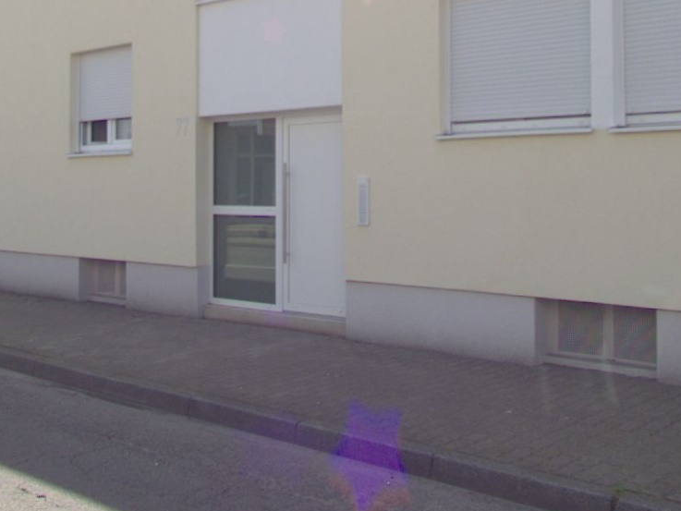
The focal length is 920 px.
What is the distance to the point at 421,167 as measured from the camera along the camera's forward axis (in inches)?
320

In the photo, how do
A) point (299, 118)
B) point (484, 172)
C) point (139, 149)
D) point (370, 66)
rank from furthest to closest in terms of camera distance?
point (139, 149)
point (299, 118)
point (370, 66)
point (484, 172)

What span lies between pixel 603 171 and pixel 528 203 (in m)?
0.67

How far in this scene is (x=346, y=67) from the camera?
8.60m

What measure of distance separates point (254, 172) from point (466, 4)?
3.14 meters

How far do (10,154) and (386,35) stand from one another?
21.1 feet

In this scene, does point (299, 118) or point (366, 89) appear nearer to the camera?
point (366, 89)

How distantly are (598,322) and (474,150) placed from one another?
166 cm

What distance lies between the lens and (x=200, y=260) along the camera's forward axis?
1006 centimetres

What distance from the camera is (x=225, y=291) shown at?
1035cm

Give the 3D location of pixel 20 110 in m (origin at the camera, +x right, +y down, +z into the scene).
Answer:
(-4.33, -1.90, 12.10)

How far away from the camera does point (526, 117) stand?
761cm

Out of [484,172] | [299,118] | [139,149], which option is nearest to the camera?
[484,172]

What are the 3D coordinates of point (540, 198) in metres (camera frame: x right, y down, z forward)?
(1.57, -0.45, 7.45)

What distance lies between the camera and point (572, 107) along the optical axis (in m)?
7.35

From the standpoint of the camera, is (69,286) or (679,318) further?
(69,286)

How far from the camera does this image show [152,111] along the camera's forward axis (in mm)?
10363

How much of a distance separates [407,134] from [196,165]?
9.16ft

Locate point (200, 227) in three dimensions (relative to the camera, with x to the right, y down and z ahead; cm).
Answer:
(-153, -29, 1004)

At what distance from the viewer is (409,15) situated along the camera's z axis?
8056 millimetres

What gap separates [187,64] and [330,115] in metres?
1.98

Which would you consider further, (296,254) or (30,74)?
(30,74)

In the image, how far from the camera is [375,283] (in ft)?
28.0
